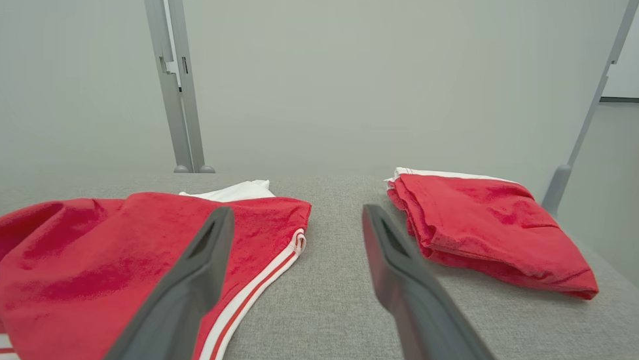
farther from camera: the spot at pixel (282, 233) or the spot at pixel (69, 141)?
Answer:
The spot at pixel (69, 141).
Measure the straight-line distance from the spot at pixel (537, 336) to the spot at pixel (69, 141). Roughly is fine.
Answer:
97 centimetres.
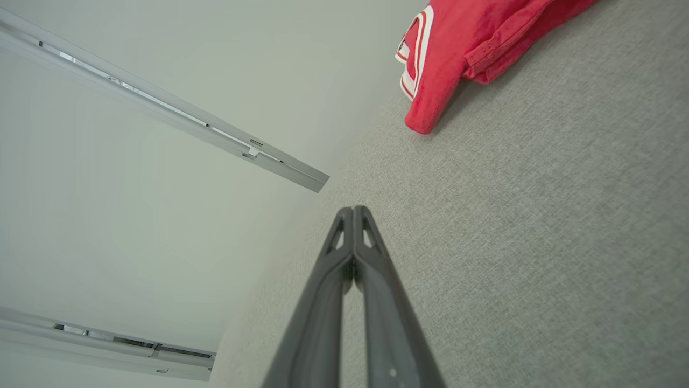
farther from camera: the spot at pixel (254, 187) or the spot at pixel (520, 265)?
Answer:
The spot at pixel (254, 187).
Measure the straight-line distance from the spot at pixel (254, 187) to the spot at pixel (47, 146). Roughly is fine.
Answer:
53 centimetres.
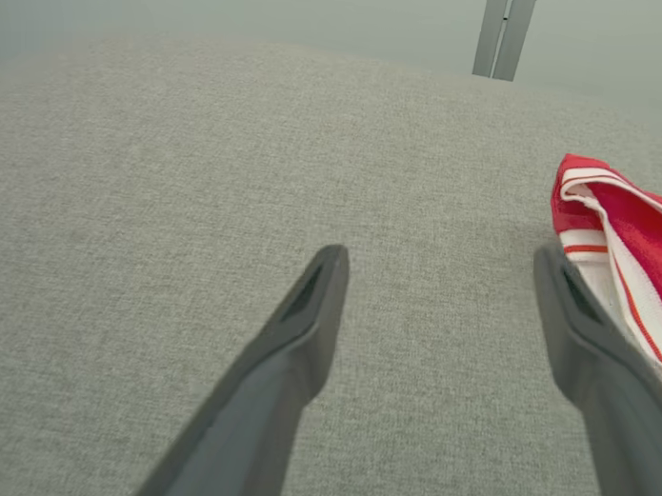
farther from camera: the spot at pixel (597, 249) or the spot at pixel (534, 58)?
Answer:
The spot at pixel (534, 58).
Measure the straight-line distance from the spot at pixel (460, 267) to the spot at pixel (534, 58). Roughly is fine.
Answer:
65 centimetres.
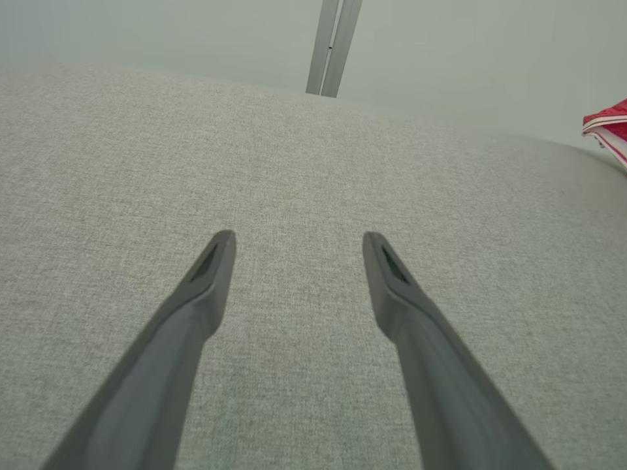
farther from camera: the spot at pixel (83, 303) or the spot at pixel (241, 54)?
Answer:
The spot at pixel (241, 54).
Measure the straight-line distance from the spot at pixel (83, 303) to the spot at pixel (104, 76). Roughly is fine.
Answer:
30 centimetres.
